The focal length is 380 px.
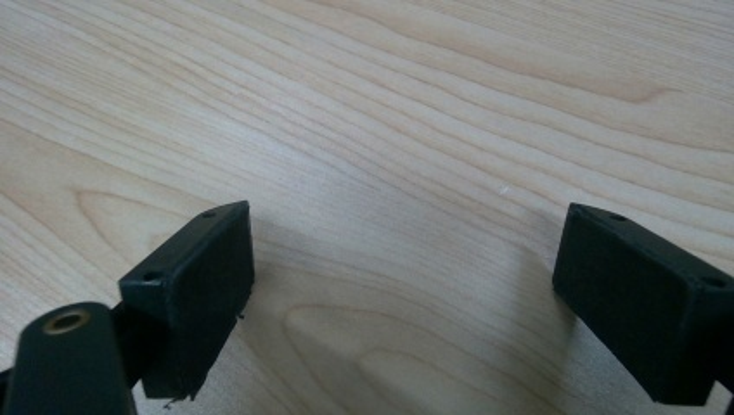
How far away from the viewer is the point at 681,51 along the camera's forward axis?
142mm

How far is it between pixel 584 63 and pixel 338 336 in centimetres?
13.1

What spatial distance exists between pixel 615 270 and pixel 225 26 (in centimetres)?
15.7

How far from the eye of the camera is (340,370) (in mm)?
92

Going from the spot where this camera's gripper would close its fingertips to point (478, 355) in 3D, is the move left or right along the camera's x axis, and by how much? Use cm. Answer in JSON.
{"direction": "right", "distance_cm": 1.9}

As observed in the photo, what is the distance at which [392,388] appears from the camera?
9.0cm

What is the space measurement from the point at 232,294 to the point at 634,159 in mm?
125

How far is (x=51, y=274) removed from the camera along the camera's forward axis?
104 mm

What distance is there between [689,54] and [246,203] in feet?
0.552

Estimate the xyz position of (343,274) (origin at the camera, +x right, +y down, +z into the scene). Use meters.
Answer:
(-0.006, 0.018, 0.104)

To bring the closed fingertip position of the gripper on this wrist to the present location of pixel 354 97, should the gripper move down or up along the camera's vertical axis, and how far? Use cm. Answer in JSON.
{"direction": "up", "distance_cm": 4.5}

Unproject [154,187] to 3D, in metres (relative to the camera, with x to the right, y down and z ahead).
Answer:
(-0.066, -0.006, 0.117)

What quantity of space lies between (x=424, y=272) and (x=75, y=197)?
10.9 cm

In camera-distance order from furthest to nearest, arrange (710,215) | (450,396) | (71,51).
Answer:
(71,51) > (710,215) > (450,396)

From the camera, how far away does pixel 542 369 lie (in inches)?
3.61

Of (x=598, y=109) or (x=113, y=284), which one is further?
(x=598, y=109)

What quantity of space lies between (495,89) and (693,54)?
0.078m

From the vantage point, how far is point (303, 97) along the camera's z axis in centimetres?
13.3

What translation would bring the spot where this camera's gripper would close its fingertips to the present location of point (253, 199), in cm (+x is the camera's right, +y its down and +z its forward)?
(-4.3, -0.9, 0.2)

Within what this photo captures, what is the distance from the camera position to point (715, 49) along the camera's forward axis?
0.142 m

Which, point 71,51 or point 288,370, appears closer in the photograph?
point 288,370

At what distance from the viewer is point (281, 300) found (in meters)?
0.100

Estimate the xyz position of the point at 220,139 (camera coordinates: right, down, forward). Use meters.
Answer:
(-0.049, -0.023, 0.125)

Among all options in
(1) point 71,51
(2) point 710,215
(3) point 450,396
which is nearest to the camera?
(3) point 450,396

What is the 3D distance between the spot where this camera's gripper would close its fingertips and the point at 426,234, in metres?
0.009

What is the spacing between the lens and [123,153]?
123 mm

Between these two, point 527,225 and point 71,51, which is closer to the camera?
point 527,225
